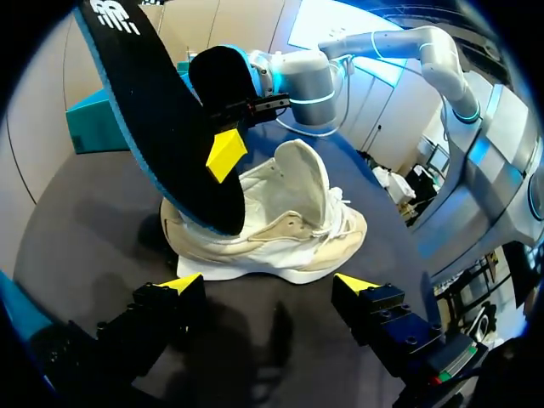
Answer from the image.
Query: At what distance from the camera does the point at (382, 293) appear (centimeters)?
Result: Looks like 6.4 cm.
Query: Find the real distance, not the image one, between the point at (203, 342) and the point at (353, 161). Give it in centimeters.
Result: My estimate is 59.9 cm.
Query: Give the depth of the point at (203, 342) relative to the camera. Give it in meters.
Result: The point at (203, 342) sits about 0.149 m away.
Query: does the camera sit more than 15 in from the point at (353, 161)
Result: yes
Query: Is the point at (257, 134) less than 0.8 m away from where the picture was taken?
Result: yes
